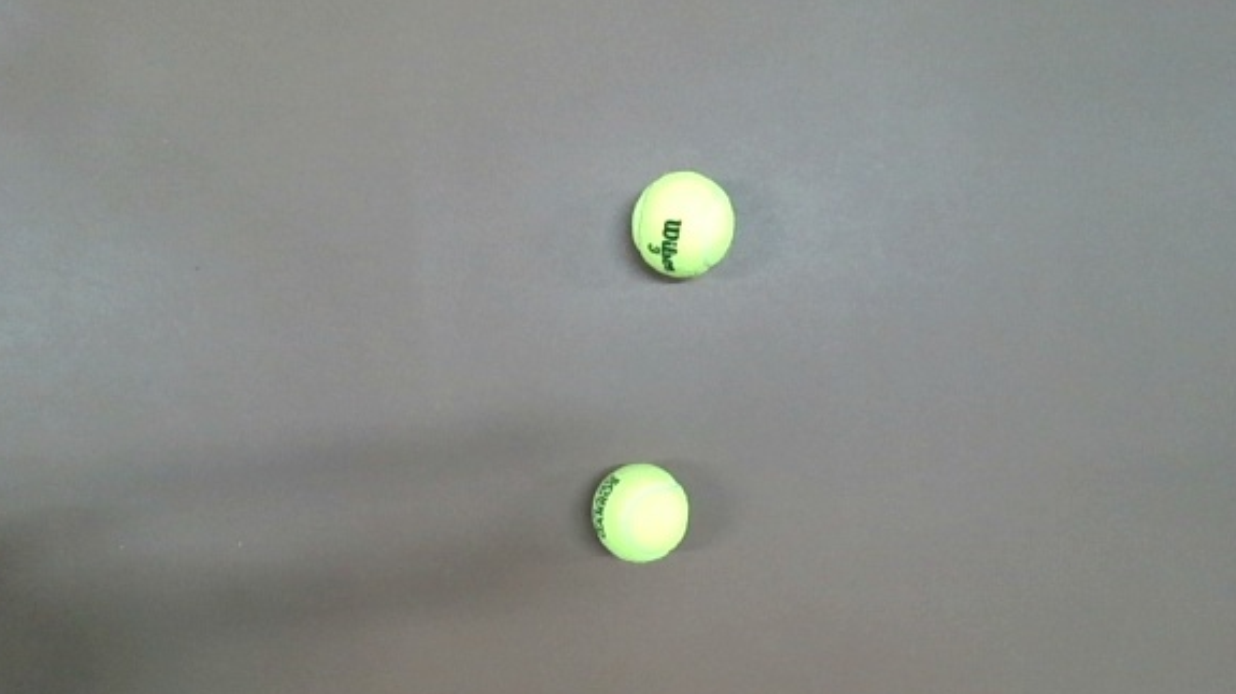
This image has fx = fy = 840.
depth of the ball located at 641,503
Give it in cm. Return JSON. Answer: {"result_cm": 55.1}
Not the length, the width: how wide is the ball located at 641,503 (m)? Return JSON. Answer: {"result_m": 0.064}
